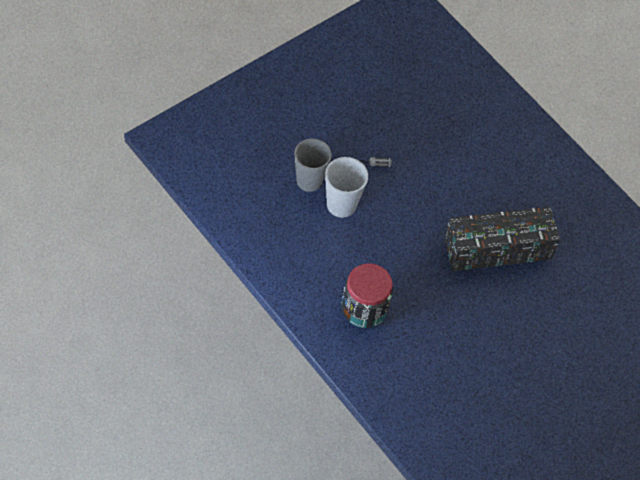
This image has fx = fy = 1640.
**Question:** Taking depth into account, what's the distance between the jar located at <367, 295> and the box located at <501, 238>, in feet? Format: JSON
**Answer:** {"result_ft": 0.9}

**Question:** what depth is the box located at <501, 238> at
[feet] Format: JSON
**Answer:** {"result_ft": 9.8}

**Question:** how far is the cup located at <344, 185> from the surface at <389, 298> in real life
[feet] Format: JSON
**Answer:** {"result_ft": 0.9}

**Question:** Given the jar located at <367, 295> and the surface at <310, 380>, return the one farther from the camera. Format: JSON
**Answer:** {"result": "surface at <310, 380>"}

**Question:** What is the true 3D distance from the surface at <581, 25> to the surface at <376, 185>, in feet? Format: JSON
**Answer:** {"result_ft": 4.6}

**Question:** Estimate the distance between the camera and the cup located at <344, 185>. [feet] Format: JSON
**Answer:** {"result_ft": 10.1}

